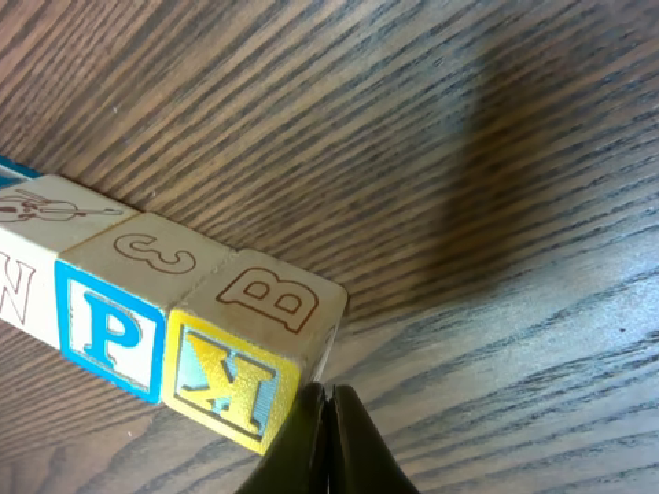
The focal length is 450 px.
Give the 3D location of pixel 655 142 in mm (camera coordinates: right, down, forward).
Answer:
(56, -18, 76)

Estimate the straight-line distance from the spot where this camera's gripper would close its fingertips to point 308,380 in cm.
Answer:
0.7

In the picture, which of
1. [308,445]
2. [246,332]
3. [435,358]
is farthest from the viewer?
[435,358]

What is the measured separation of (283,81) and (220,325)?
5.2cm

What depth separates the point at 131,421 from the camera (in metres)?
0.17

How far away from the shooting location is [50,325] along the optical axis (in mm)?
105

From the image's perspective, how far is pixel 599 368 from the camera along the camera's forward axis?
96 mm

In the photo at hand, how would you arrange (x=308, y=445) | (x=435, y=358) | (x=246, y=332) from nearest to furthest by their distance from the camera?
1. (x=308, y=445)
2. (x=246, y=332)
3. (x=435, y=358)

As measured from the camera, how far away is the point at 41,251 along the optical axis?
0.318 ft

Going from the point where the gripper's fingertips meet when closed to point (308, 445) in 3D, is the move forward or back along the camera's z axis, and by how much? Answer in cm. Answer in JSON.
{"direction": "back", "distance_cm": 2.9}

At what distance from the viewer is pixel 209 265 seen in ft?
0.35

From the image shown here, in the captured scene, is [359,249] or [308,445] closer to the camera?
[308,445]

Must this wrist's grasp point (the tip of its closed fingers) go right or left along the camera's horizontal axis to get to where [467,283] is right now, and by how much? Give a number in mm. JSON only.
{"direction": "right", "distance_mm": 31}

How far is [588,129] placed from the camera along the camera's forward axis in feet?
0.26

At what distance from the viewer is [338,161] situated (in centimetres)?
9.7

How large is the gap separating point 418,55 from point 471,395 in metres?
0.08

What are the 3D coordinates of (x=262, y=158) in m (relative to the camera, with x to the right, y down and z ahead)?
(-0.015, -0.020, 0.103)

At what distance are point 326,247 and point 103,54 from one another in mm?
71

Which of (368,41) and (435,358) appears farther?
(435,358)

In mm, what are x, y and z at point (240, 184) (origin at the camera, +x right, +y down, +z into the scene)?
(-21, -15, 107)

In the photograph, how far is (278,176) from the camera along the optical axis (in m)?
0.10

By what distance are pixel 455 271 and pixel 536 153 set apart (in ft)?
0.10

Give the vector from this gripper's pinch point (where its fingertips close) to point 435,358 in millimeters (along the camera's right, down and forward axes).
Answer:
(27, -7, 14)

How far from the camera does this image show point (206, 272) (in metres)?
0.10

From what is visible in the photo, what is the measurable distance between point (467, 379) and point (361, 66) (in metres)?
0.08

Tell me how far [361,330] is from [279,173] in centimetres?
4.4

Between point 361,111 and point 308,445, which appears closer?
point 308,445
